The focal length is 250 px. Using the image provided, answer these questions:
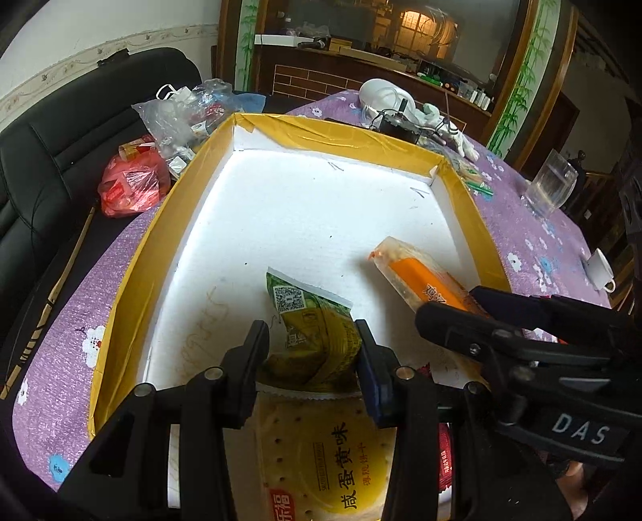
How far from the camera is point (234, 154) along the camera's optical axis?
224 mm

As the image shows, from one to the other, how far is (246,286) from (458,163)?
332mm

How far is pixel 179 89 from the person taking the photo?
30.47 inches

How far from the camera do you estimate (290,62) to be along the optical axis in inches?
36.12

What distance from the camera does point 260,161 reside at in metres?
0.223

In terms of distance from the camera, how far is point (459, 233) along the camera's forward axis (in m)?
0.198

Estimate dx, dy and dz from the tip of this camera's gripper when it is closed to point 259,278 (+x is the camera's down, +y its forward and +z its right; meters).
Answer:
(-0.025, 0.023, -0.031)

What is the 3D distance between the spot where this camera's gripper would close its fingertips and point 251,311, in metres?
0.035

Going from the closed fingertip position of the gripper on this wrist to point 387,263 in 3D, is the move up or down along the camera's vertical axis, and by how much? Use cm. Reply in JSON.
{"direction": "up", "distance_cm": 3.4}

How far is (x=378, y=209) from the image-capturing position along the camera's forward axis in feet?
0.690

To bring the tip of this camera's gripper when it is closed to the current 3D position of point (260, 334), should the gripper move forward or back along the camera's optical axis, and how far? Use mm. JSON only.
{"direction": "back", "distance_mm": 25}

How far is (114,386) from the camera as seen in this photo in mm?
77

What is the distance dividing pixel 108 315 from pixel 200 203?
10.7cm

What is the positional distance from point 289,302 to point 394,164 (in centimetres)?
20.7

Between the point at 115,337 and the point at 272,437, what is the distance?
0.083 metres

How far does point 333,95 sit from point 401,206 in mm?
414

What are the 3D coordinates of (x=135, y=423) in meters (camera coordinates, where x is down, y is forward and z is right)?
(0.048, 0.048, -0.052)

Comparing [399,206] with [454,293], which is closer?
[454,293]

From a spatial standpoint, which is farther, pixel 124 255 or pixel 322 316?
pixel 124 255

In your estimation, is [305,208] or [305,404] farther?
[305,208]

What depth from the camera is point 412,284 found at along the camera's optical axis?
12.1 cm

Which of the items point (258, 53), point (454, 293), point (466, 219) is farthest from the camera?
point (258, 53)

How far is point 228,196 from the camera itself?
19.0cm

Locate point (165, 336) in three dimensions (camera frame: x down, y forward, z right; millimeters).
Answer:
(42, 120, -82)

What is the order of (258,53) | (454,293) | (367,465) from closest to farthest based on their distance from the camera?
(367,465)
(454,293)
(258,53)

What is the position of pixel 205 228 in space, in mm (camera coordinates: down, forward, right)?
(-25, 168, -75)

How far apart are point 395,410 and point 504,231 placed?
0.324 meters
